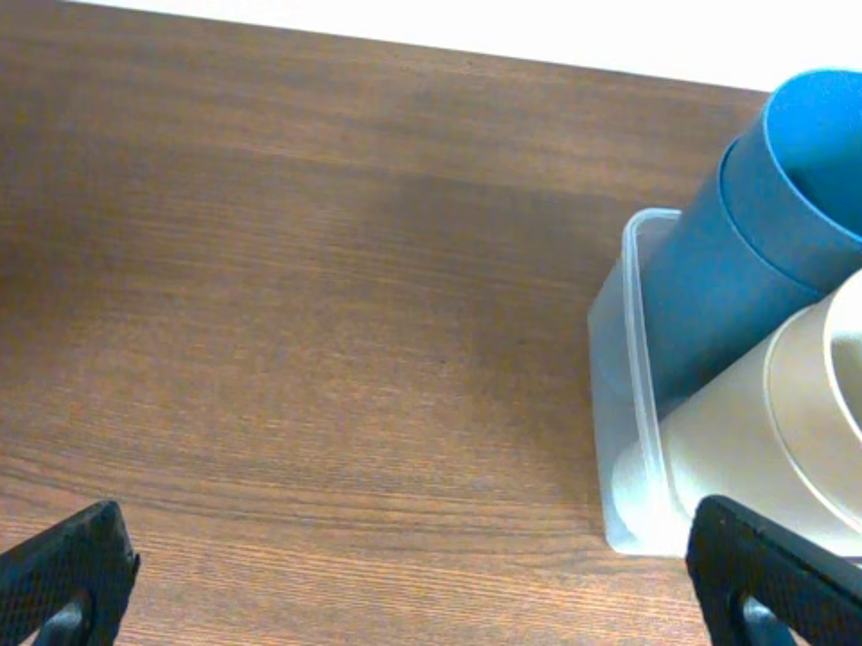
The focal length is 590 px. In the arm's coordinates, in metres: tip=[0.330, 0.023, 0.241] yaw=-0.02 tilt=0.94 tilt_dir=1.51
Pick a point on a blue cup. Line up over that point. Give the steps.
Blue cup: at (855, 176)
Going straight down, the gripper lands at: (383, 598)
Error right in the image ≈ 0.208 m
Error up in the image ≈ 0.169 m
Image right, in the arm's axes = (cos(yaw), sin(yaw)) = (cos(-0.02), sin(-0.02)) = (1.000, -0.020)
Image up, in the arm's axes = (-sin(yaw), cos(yaw)) = (0.020, 1.000)
Move = error right × image right + error up × image up = 0.208 × (1.000, -0.020) + 0.169 × (0.020, 1.000) = (0.211, 0.165) m
New position = tip + move = (0.330, 0.023) + (0.211, 0.165) = (0.541, 0.188) m
Distance to move = √(0.211² + 0.165²) = 0.268 m
Lined up before moving (within 0.02 m)? 0.268 ≥ 0.02, so no
